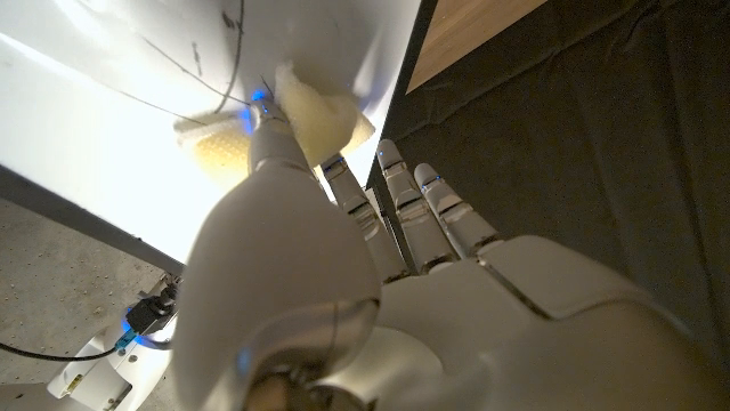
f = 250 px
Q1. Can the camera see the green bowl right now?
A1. no

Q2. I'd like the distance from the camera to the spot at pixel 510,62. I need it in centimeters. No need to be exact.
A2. about 47 cm

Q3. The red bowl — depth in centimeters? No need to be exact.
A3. not found

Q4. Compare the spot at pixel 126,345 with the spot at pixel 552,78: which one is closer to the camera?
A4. the spot at pixel 126,345

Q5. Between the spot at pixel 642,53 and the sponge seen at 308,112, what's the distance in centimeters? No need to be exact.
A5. about 48 cm

